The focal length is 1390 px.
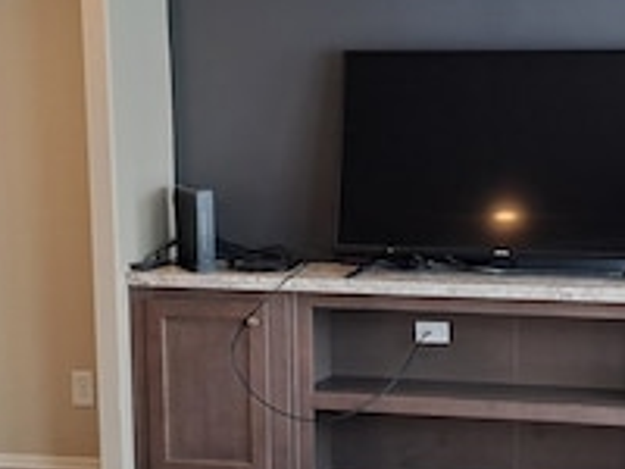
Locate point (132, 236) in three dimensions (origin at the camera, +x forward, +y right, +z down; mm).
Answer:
(4618, -562, 6)

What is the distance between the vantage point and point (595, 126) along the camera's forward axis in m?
4.11

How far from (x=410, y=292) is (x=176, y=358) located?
0.84 metres

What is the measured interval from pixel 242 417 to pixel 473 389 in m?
0.73

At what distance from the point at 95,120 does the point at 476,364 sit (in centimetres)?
142

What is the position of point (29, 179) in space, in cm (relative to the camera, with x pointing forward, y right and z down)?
(504, -96, -19)

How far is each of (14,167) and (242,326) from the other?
1140mm

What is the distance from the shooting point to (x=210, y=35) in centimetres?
474

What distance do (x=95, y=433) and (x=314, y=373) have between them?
40.7 inches

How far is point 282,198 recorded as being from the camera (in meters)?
4.69

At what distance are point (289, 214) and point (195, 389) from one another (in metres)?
0.65

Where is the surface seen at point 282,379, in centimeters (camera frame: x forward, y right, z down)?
(441, -9, 45)

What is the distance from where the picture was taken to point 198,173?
4.81m

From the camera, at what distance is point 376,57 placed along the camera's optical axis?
14.5 ft

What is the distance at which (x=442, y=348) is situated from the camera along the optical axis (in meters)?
4.52

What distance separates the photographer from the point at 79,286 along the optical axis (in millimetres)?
5016

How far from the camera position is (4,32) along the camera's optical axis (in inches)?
197

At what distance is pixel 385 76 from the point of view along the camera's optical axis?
4.41 m
